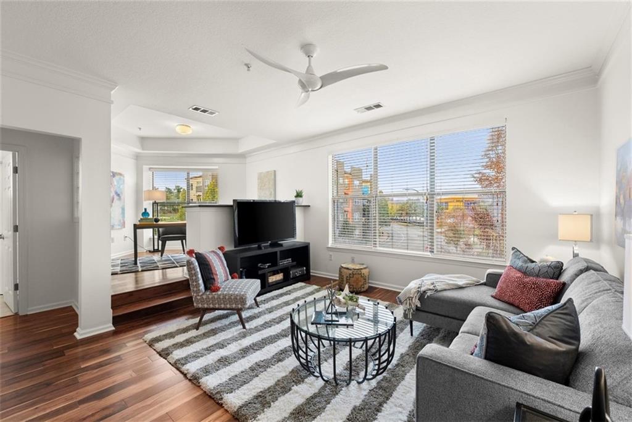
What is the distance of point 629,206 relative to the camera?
1964 mm

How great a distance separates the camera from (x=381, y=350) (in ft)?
8.11

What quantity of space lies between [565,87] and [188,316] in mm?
4910

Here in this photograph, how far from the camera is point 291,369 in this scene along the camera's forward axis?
2230mm

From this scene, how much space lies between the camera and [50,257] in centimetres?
360

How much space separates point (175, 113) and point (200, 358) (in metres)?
3.25

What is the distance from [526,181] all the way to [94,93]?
15.9 feet

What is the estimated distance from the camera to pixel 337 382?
2.04m

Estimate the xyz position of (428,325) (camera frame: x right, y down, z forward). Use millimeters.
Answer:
(1125, 1140, 2828)

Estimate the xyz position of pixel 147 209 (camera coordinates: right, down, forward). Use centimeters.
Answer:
(-405, -3, 680)

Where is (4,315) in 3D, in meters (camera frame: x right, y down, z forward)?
(-3.69, 1.23, 3.35)

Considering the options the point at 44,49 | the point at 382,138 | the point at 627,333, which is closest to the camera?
the point at 627,333

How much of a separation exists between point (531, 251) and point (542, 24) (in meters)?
2.33

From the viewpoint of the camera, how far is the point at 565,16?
2.05 metres

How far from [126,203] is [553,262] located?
7.47m

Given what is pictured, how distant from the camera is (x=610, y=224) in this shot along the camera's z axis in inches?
99.3

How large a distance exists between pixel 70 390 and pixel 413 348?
2.69 m

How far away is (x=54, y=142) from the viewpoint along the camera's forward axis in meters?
3.62

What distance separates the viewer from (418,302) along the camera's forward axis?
2.70 metres

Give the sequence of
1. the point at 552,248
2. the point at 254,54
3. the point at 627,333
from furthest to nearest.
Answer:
1. the point at 552,248
2. the point at 254,54
3. the point at 627,333

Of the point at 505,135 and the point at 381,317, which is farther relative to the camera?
the point at 505,135
